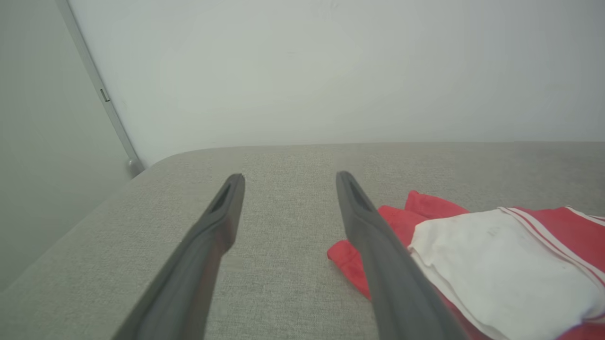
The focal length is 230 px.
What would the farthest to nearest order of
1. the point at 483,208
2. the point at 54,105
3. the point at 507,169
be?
1. the point at 54,105
2. the point at 507,169
3. the point at 483,208

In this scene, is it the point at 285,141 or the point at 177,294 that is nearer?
the point at 177,294

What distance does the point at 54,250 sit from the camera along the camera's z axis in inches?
11.46

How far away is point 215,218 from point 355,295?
166mm

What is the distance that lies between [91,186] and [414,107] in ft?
2.87

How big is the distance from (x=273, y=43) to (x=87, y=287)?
53.8cm

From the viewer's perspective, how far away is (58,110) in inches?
20.19

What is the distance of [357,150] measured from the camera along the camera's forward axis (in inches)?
15.91

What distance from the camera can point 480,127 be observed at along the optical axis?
1.977ft

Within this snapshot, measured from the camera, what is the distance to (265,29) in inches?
20.70

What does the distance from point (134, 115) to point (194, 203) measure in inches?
20.10

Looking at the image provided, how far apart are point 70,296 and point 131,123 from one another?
0.58m

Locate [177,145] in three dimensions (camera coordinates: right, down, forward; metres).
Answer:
(-0.385, -0.052, 0.706)

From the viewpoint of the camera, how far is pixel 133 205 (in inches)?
13.91

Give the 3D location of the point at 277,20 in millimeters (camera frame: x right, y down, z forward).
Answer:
(-57, -318, 515)

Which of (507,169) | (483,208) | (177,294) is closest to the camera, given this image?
(177,294)

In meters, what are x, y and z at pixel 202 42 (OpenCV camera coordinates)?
(-0.240, -0.286, 0.547)

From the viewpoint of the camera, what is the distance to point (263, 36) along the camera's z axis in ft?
1.75

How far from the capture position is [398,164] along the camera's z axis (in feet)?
1.15

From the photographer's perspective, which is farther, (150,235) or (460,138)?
(460,138)

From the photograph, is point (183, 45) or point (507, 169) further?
point (183, 45)

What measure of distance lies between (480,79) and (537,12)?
0.17m

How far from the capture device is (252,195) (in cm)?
32.9
